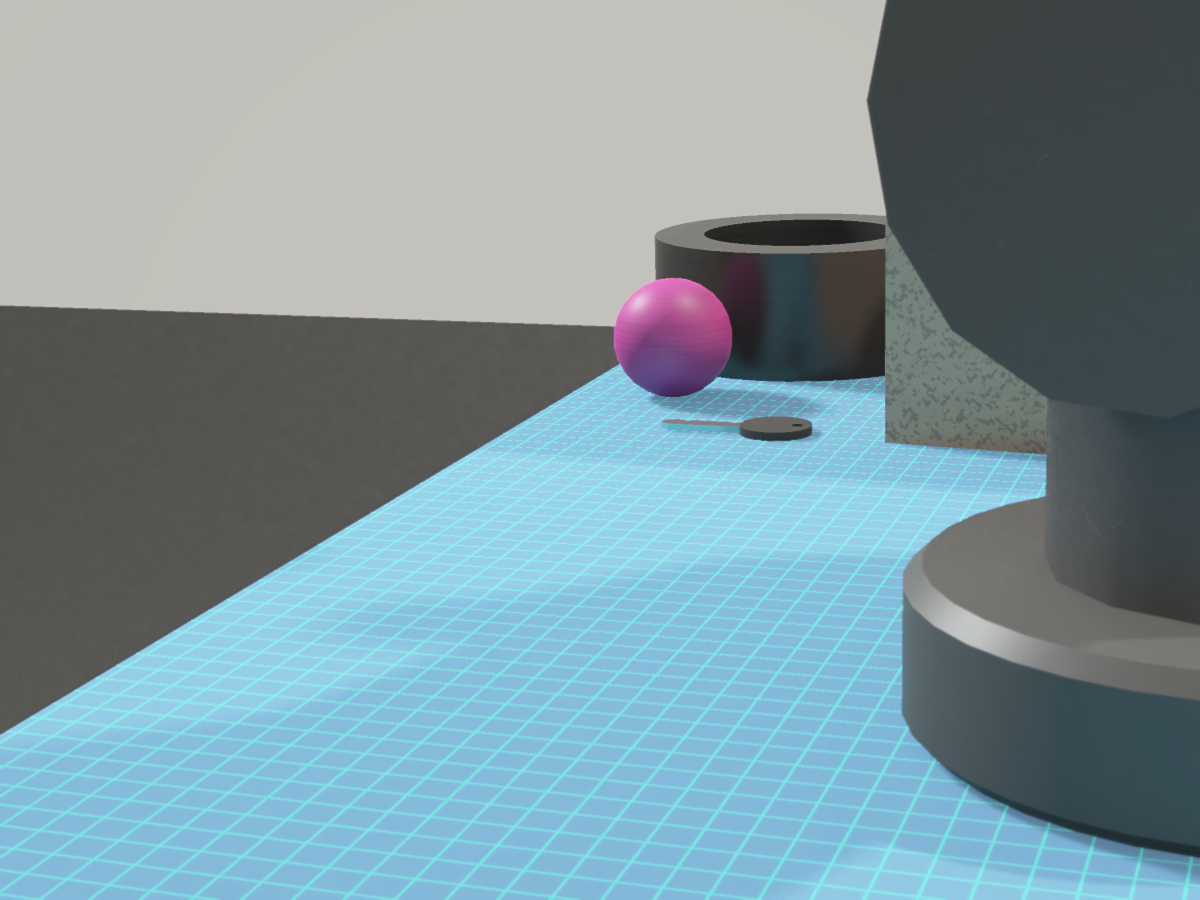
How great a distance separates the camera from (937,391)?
0.674m

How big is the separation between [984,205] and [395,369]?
4.835 metres

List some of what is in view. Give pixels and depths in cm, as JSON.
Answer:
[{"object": "ball", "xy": [673, 337], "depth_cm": 73.8}, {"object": "key", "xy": [751, 427], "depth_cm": 69.8}]

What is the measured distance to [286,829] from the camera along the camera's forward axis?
15.62 inches

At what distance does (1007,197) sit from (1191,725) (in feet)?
0.324

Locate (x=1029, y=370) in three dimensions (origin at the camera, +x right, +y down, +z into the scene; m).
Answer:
(0.078, -0.014, 0.384)

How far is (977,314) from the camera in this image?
1.276 ft

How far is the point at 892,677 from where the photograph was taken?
46.9 cm

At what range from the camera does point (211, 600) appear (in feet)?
11.072

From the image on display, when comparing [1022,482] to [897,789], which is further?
[1022,482]

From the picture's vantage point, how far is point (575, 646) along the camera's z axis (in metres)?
0.495

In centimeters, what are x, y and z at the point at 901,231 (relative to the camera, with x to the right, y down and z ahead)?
(5.7, -4.1, 39.7)

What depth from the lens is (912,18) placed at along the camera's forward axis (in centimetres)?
38.7

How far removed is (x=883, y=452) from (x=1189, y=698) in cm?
31.2

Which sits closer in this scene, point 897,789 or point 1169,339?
point 1169,339

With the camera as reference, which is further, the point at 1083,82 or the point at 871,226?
the point at 871,226

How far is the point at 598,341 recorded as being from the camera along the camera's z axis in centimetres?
546.9

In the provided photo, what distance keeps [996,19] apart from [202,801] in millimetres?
211
